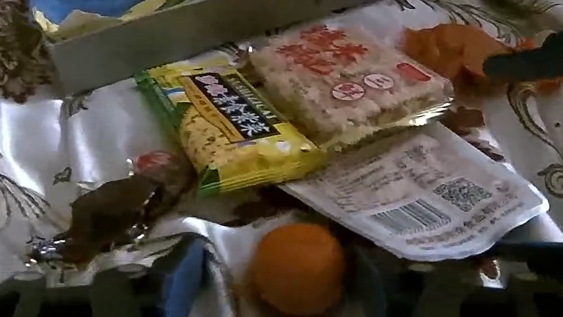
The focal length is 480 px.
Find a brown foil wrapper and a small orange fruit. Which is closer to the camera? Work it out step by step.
Brown foil wrapper: pixel (117, 213), depth ≈ 17.8 cm
Small orange fruit: pixel (299, 275), depth ≈ 14.4 cm
Depths: 14.4 < 17.8
Closer: small orange fruit
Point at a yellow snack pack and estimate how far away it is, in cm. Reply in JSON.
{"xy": [244, 130], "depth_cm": 20.7}
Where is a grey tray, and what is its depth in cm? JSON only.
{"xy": [263, 8], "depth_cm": 28.6}
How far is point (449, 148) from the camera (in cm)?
21.9
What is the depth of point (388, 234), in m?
0.174
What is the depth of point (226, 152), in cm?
19.3
